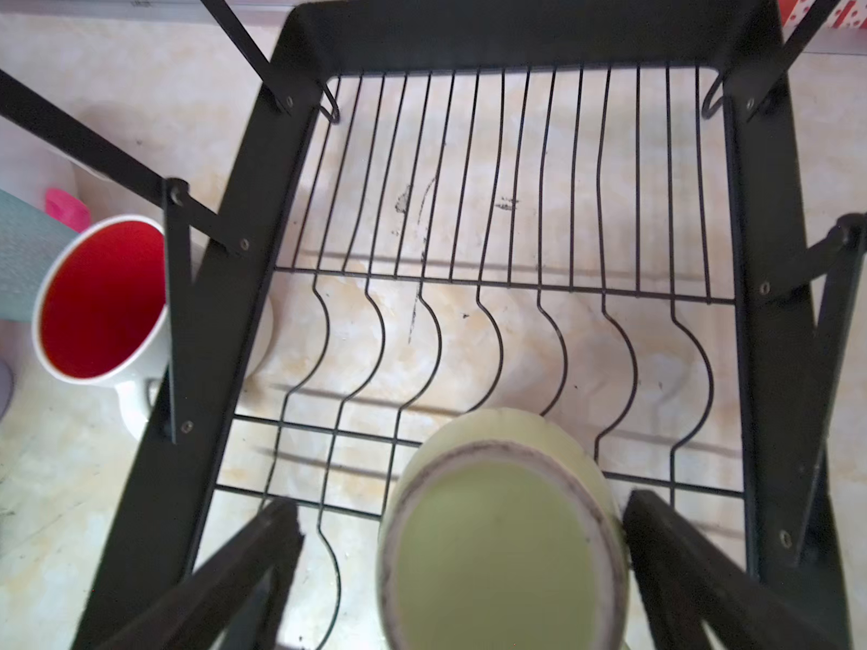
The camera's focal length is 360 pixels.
### Quick one: gripper-relative move to the black dish rack @ column 773, row 337, all three components? In millimetres, please. No need to be exact.
144 right / 6 up / 86 forward

